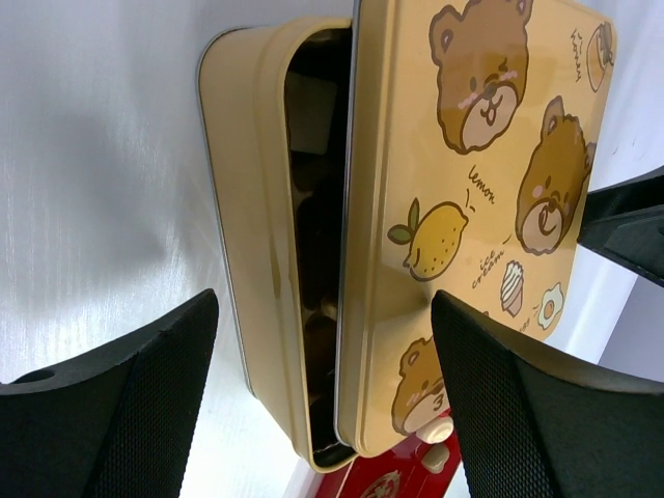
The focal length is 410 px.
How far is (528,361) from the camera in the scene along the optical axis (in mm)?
83

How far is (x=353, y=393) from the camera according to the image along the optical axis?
148 mm

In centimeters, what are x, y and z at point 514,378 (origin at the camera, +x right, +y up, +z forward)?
(3.8, -2.7, 8.5)

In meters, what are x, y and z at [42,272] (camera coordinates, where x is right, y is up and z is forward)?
(-0.098, -0.007, 0.135)

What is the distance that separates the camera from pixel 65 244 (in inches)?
5.38

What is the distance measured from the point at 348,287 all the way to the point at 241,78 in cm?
7.1

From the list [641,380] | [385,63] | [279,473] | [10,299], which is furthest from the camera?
[279,473]

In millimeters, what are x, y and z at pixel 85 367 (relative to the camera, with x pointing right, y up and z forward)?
(-48, -23, 79)

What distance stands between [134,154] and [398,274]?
0.100 m

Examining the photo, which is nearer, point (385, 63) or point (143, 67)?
point (385, 63)

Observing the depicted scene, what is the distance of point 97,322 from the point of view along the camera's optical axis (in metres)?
0.152

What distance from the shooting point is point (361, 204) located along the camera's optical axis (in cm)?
12.2

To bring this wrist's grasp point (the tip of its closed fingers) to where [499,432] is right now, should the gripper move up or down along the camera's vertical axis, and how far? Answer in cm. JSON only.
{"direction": "down", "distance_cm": 2.3}

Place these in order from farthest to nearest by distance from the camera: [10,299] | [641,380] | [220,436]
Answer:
1. [220,436]
2. [10,299]
3. [641,380]

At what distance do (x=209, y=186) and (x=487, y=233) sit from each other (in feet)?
0.370

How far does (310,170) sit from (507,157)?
7.9 centimetres

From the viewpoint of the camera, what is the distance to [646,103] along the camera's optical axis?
1.330ft

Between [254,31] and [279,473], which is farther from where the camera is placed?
[279,473]

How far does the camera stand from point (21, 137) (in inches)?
4.72

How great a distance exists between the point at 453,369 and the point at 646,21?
1.283ft

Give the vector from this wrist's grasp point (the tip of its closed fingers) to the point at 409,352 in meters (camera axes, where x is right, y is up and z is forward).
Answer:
(0.032, -0.020, 0.005)

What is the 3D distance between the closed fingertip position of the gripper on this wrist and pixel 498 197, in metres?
0.081

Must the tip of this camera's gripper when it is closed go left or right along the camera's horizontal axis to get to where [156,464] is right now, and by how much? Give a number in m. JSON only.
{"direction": "left", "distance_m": 0.039}

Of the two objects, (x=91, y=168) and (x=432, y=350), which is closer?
(x=91, y=168)

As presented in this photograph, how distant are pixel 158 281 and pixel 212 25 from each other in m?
0.097

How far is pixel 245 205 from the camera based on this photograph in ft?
0.453

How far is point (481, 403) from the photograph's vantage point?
10.3cm
